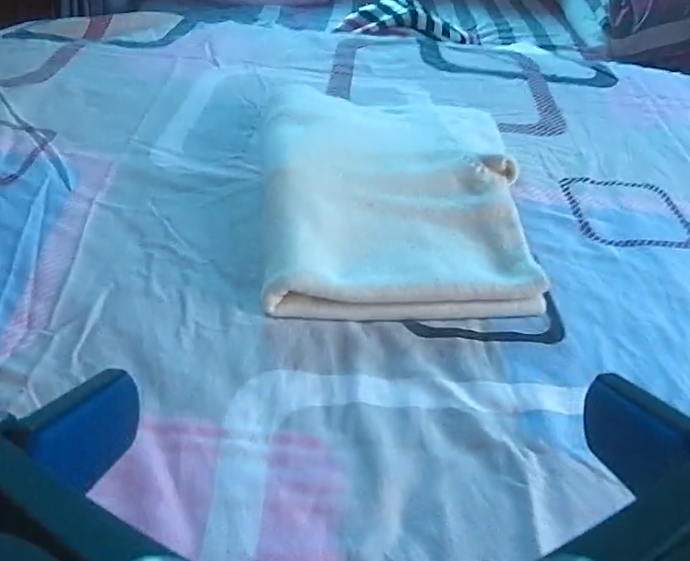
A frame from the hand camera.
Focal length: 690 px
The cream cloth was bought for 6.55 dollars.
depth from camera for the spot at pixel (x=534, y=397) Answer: Approximately 14.5 in
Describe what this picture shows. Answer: A cream cloth lies neatly folded on a bed covered with a colourful patterned sheet, with two gripper jaws at the lower edges of the view.
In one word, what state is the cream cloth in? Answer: Folded
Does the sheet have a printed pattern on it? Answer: Yes, the sheet is printed with rounded rectangular shapes.
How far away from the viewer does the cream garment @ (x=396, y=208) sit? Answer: Approximately 18.6 in
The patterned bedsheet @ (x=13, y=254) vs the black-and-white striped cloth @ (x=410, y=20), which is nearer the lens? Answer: The patterned bedsheet
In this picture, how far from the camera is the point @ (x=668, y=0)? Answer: Approximately 59.8 in
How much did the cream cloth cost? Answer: The cream cloth cost 6.55 dollars.
